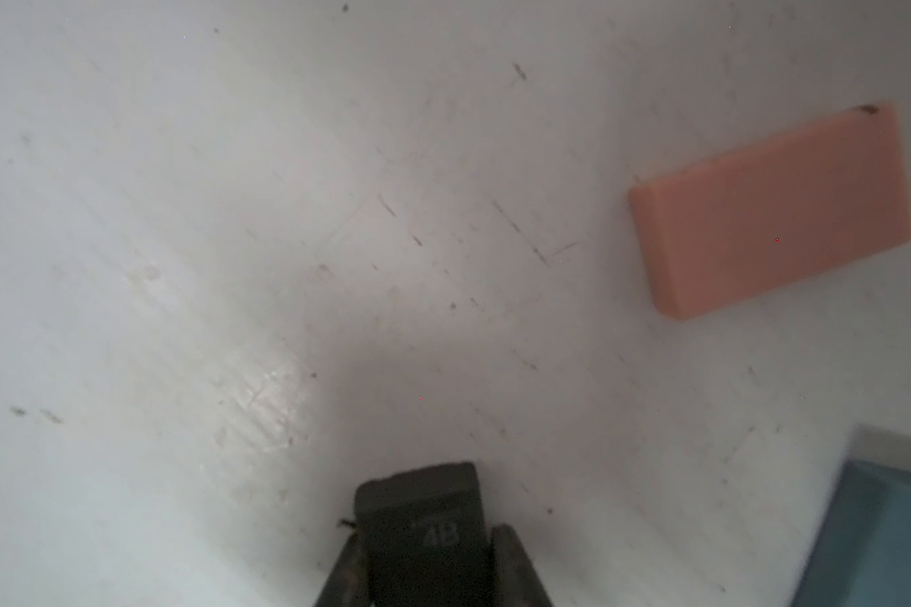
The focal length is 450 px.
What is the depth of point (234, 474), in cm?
8.6
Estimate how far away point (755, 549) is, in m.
0.089
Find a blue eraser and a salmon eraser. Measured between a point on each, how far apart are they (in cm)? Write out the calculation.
Blue eraser: pixel (904, 527), depth ≈ 8.2 cm
Salmon eraser: pixel (797, 204), depth ≈ 7.4 cm
Offset across the image ≈ 6.0 cm
Depth offset = 8.2 - 7.4 = 0.8 cm
Straight-line distance = sqrt(offset across the image^2 + depth offset^2) = sqrt(6.0^2 + 0.8^2) = 6.1 cm
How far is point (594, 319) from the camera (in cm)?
8.2
